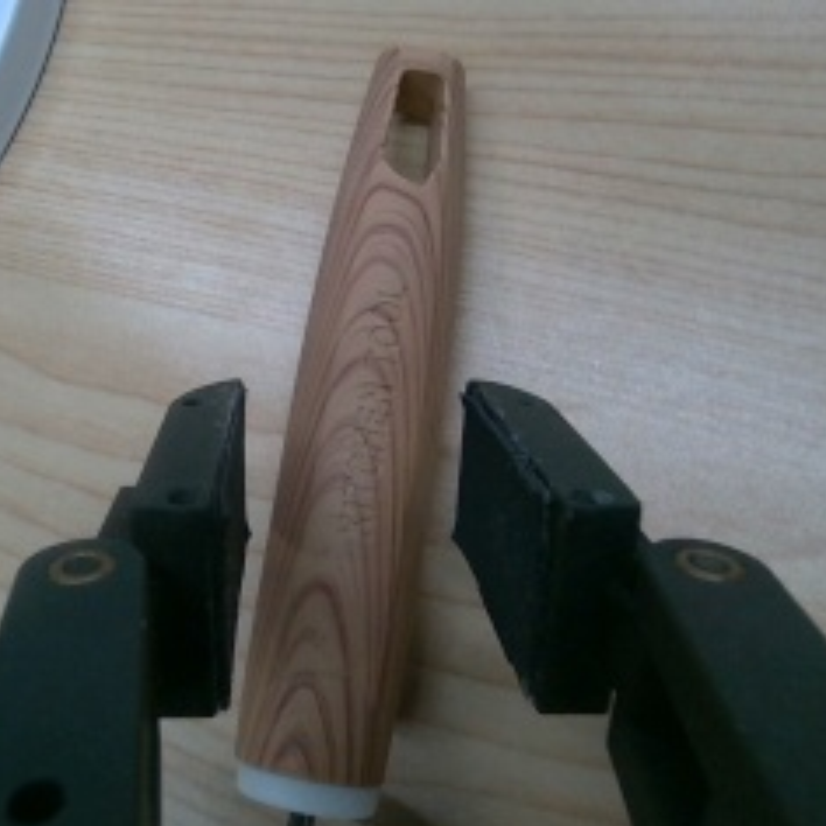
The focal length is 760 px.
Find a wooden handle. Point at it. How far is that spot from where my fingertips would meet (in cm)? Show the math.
Where the fingertips would meet: pixel (369, 463), depth ≈ 11.2 cm
Wooden handle: pixel (369, 400), depth ≈ 11.1 cm
Forward = object depth - fingertip depth = 11.1 - 11.2 = -0.1 cm
Right of the fingertips ≈ 0.0 cm
Down from the fingertips ≈ -0.9 cm
Total distance = √(forward² + right² + down²) = √((-0.1)² + 0.0² + (-0.9)²) = 0.9 cm
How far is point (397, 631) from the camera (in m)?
0.112
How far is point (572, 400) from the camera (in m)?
0.126
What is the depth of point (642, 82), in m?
0.132
